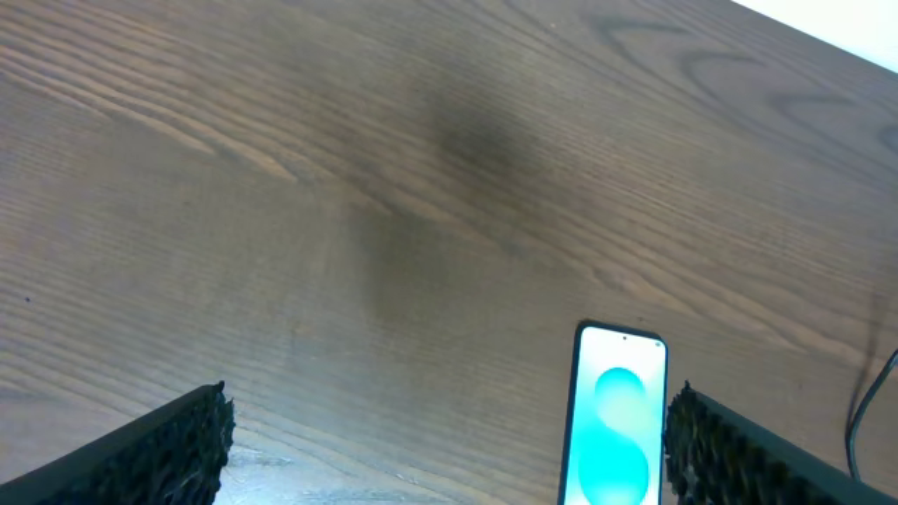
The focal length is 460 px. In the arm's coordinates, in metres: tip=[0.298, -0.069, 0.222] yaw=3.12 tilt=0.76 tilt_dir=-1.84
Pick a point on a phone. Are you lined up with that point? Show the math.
Phone: pixel (612, 462)
Going straight down, the gripper lands at: (371, 389)
Error right in the image ≈ 0.174 m
Error up in the image ≈ -0.049 m
Image right, in the arm's axes = (cos(yaw), sin(yaw)) = (cos(3.12), sin(3.12)) = (-1.000, 0.022)
Image up, in the arm's axes = (-sin(yaw), cos(yaw)) = (-0.022, -1.000)
Move = error right × image right + error up × image up = 0.174 × (-1.000, 0.022) + (-0.049) × (-0.022, -1.000) = (-0.173, 0.053) m
Goal = tip + move = (0.298, -0.069) + (-0.173, 0.053) = (0.125, -0.016) m
Length of the move = √((-0.173)² + 0.053²) = 0.181 m
Lined up (within 0.02 m)? 0.181 ≥ 0.02, so no
